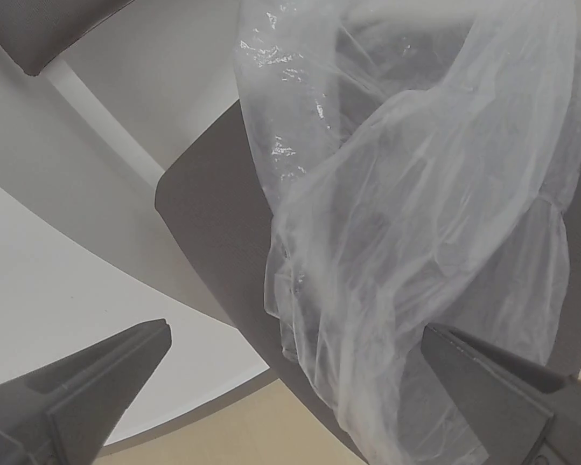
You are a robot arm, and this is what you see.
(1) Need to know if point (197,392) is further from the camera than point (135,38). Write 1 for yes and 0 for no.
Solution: 1
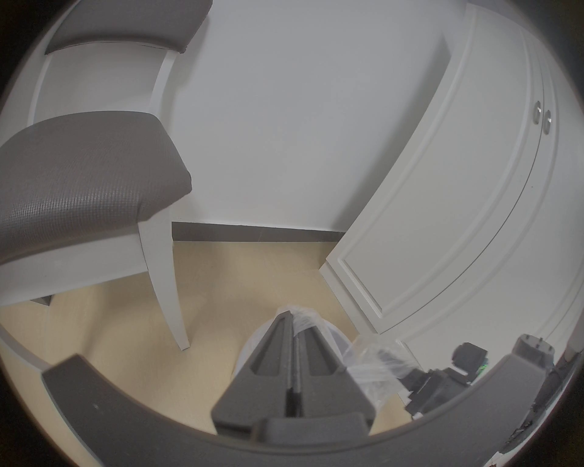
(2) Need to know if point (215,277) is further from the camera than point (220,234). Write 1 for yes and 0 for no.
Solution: 0
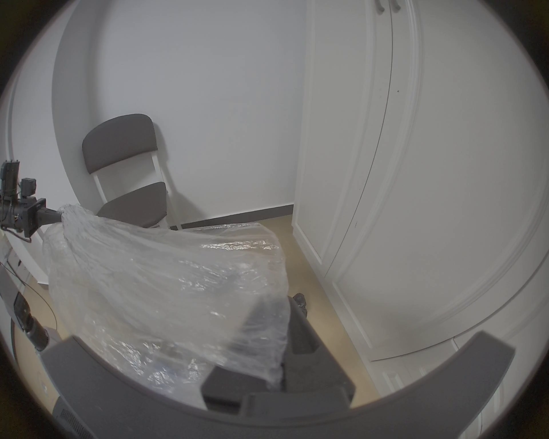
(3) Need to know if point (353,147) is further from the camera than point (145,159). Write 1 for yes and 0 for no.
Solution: 0
